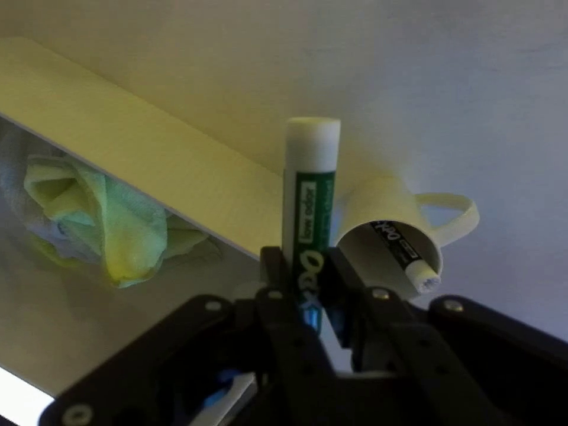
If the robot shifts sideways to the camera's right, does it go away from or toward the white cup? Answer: toward
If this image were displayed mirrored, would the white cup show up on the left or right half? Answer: left
